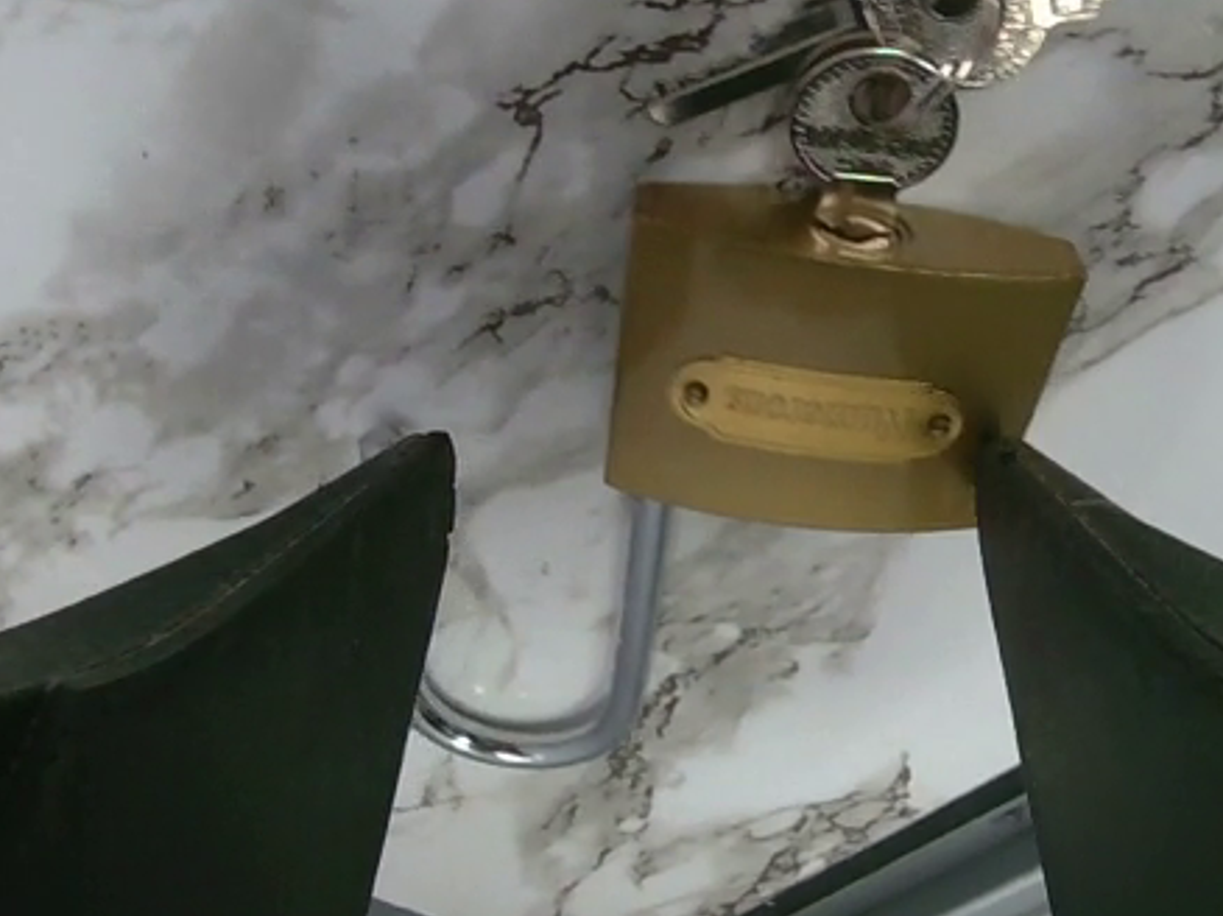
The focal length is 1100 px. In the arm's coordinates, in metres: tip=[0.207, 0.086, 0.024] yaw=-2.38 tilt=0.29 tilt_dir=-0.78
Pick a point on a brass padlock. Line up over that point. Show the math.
Brass padlock: at (825, 350)
Where the gripper would land: (714, 466)
Gap right in the image ≈ 0.015 m
Gap up in the image ≈ 0.019 m
Image right, in the arm's axes = (cos(yaw), sin(yaw)) = (cos(-2.38), sin(-2.38)) = (-0.724, -0.690)
Image up, in the arm's axes = (-sin(yaw), cos(yaw)) = (0.690, -0.724)
Move = gap right × image right + gap up × image up = 0.015 × (-0.724, -0.690) + 0.019 × (0.690, -0.724) = (0.002, -0.024) m
Goal = tip + move = (0.207, 0.086) + (0.002, -0.024) = (0.209, 0.062) m
Length of the move = √(0.002² + (-0.024)²) = 0.024 m
Already lined up (within 0.02 m)? 0.024 ≥ 0.02, so no
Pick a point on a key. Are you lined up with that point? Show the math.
Key: at (875, 113)
Where the gripper would land: (714, 466)
Gap right in the image ≈ 0.020 m
Gap up in the image ≈ 0.047 m
Image right, in the arm's axes = (cos(yaw), sin(yaw)) = (cos(-2.38), sin(-2.38)) = (-0.724, -0.690)
Image up, in the arm's axes = (-sin(yaw), cos(yaw)) = (0.690, -0.724)
Move = gap right × image right + gap up × image up = 0.020 × (-0.724, -0.690) + 0.047 × (0.690, -0.724) = (0.018, -0.048) m
Goal = tip + move = (0.207, 0.086) + (0.018, -0.048) = (0.225, 0.038) m
Length of the move = √(0.018² + (-0.048)²) = 0.051 m
Lined up (within 0.02 m)? 0.051 ≥ 0.02, so no
